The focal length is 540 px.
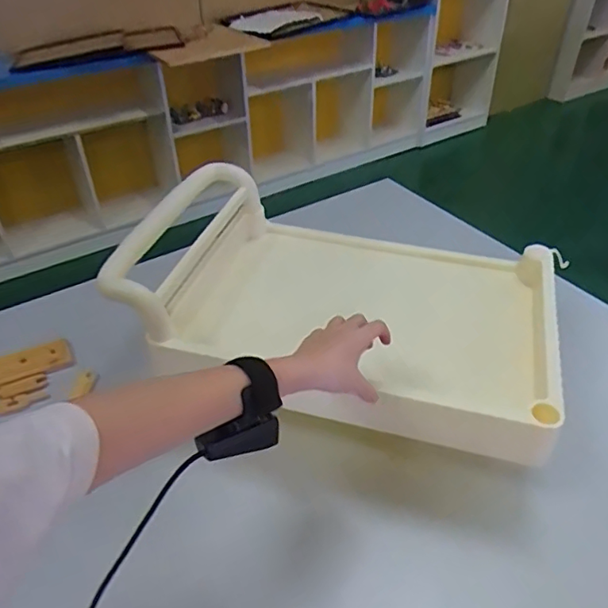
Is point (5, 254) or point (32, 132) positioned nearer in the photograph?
point (32, 132)

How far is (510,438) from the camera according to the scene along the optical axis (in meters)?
0.561

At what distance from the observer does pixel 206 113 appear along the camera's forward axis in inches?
96.35

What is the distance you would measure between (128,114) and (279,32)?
0.724 metres

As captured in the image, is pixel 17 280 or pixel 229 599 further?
pixel 17 280

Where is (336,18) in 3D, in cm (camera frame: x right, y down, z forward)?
(14.7, -127.6, 240.8)

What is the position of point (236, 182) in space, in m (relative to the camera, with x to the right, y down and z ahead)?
(-0.104, -0.189, 0.833)

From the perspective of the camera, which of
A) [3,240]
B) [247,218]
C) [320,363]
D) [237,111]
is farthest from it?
[237,111]

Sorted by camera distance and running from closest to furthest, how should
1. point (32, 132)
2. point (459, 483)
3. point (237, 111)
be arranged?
point (459, 483) → point (32, 132) → point (237, 111)

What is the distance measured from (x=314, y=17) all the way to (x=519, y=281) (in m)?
2.028

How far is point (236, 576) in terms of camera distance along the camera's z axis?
21.43 inches

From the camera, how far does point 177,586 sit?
518 millimetres

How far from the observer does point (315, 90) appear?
8.841 ft

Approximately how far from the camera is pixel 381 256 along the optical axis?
839mm

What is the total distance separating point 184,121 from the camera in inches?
96.82

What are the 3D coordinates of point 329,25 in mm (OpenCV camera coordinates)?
(117, -1264, 2440)

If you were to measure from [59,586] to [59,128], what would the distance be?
200.5 cm

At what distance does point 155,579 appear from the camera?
0.508 meters

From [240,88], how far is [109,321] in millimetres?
1789

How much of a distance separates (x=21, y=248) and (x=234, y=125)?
1127mm

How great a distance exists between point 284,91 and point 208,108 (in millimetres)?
410

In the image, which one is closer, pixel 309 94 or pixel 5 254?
pixel 5 254

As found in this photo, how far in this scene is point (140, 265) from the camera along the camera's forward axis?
1.029 m
